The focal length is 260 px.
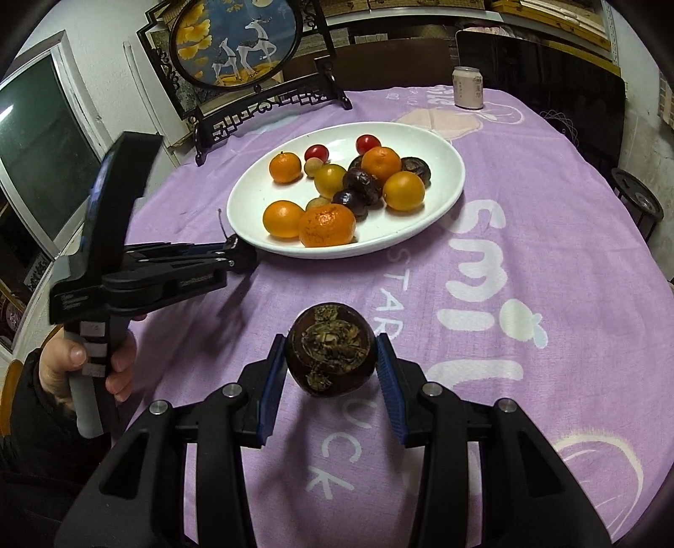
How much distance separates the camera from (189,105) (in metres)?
1.210

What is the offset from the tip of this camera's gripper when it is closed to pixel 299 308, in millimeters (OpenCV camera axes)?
(-28, -11, 69)

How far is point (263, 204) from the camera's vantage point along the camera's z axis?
0.953 ft

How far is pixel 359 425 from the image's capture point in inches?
5.29

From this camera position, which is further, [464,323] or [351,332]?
[464,323]

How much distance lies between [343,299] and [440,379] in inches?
3.59

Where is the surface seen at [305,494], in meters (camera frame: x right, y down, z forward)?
(-0.016, 0.125, 0.108)

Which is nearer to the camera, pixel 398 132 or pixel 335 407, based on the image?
pixel 335 407

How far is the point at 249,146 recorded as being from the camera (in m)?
0.491

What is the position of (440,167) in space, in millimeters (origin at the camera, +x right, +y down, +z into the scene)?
(115, -115, 244)

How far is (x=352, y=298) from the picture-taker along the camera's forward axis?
0.193m

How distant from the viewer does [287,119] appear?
555 mm

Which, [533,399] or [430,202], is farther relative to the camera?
[430,202]

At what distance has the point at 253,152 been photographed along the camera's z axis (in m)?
0.448

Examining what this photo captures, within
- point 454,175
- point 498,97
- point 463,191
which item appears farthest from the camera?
point 498,97

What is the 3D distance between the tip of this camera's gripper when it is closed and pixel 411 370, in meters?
0.049

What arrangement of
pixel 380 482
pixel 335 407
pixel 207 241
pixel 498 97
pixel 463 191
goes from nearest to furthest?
pixel 380 482 → pixel 335 407 → pixel 463 191 → pixel 207 241 → pixel 498 97

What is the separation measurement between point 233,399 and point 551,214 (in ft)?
0.959

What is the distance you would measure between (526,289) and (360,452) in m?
0.160

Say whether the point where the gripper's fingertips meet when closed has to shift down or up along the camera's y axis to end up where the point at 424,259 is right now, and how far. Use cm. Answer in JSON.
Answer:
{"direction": "up", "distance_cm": 4.9}

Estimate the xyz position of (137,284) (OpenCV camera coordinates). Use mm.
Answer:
(-102, 5, 107)

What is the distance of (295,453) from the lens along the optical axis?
12.8cm

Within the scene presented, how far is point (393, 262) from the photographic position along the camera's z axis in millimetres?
205

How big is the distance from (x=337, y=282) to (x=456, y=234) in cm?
11.1

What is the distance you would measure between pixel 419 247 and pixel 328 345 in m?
0.139

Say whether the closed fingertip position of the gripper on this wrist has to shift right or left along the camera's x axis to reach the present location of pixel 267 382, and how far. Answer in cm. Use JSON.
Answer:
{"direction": "left", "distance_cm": 2.4}

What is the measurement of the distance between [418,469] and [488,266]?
15.2cm
